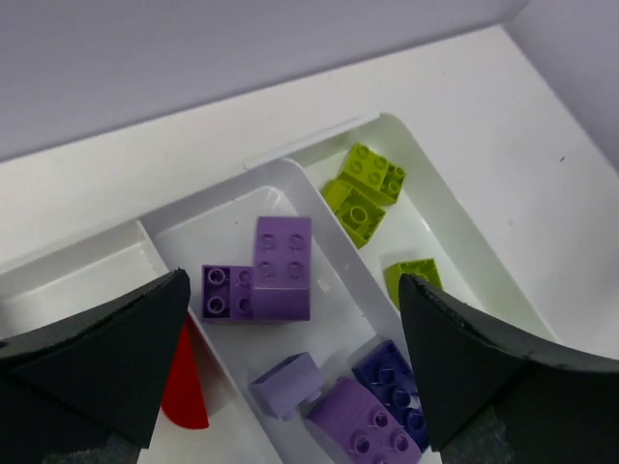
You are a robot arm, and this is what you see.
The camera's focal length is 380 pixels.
The small light purple brick at [287, 384] and point [512, 308] sit about 184 millimeters from each other.
Given the small light purple brick at [287, 384] and point [597, 80], the farther one from the lens is point [597, 80].
Looking through the camera, point [26, 424] is about 64 millimeters away.
Point [512, 308] lies at roughly 279 millimeters from the camera.
The camera is separated from point [253, 146] by 283 millimeters.
When point [299, 168] and point [522, 403] are compared by camera distance, the farther is point [299, 168].
From the look of it, point [221, 30] is 230 millimeters from the camera.
